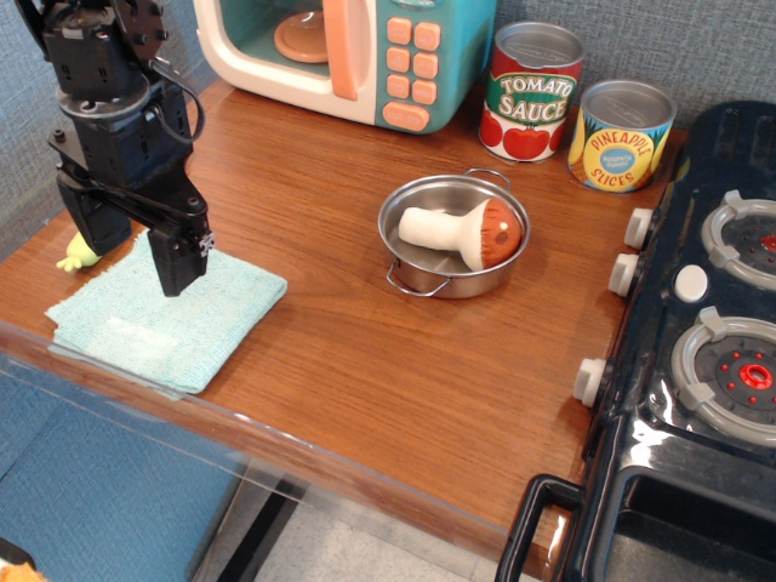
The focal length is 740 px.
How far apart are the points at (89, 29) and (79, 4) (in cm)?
2.3
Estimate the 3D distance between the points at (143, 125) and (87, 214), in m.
0.076
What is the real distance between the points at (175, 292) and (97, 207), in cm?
6.7
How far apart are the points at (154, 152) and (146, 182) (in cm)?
1.5
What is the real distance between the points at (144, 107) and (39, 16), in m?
0.054
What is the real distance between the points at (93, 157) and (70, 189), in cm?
3.8
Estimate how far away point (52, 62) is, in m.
0.324
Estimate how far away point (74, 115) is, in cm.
32.1
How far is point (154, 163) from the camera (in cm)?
36.1
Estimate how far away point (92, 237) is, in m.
0.403
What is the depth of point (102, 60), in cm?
30.8
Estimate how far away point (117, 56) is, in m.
0.310
